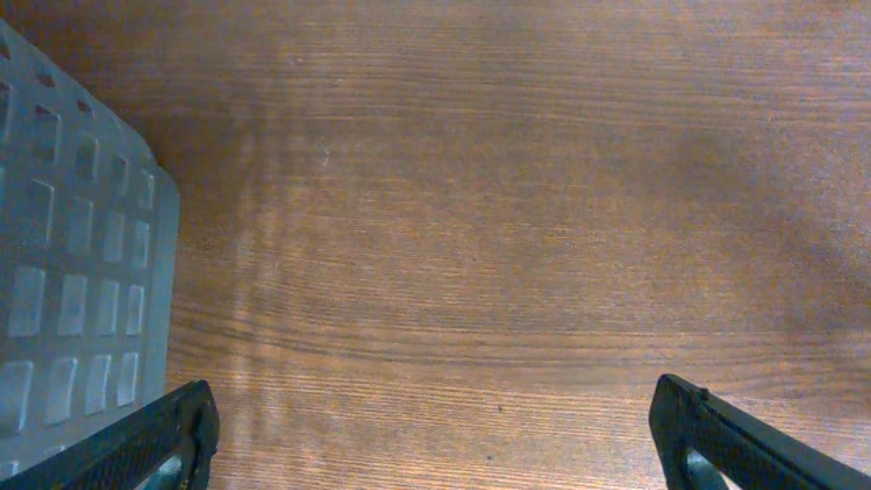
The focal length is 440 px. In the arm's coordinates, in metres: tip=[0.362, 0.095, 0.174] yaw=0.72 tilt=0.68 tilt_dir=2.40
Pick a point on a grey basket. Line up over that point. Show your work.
Grey basket: at (89, 195)
Spot straight below the gripper: (461, 365)
Offset right in the picture ~ -0.180 m
Offset up in the picture ~ 0.082 m
Picture right, in the arm's axes = (cos(yaw), sin(yaw)) = (cos(0.72), sin(0.72)) = (0.752, 0.659)
Picture up, in the arm's axes = (-sin(yaw), cos(yaw)) = (-0.659, 0.752)
Move = offset right * picture right + offset up * picture up = -0.180 * (0.752, 0.659) + 0.082 * (-0.659, 0.752) = (-0.189, -0.057) m
Goal = tip + move = (0.362, 0.095) + (-0.189, -0.057) = (0.173, 0.038) m
Length of the move = sqrt((-0.189)**2 + (-0.057)**2) = 0.197 m
Lined up to begin with (within 0.02 m)? 0.197 >= 0.02, so no
